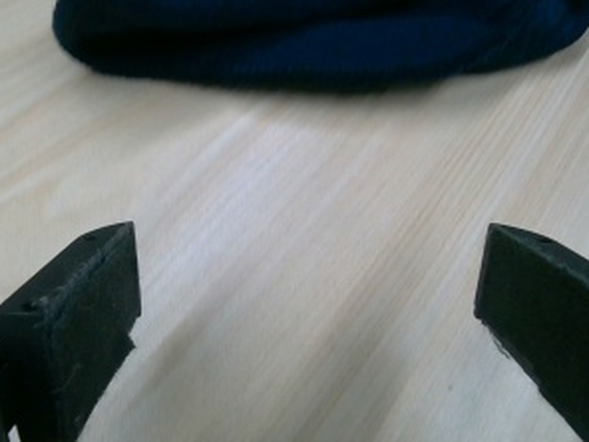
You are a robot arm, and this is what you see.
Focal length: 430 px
- So which is further, point (82, 285) or point (265, 285)?
- point (265, 285)
- Which is the far one, point (82, 313) or point (416, 148)?
- point (416, 148)
- What is the depth value of point (247, 54)?
- 0.155 meters
- How far does the camera sit from point (116, 245)?
- 0.084 meters
- Point (259, 94) is how far from the camera?
- 0.165 meters
- Point (82, 285) to point (247, 54), how far?
- 0.112 meters
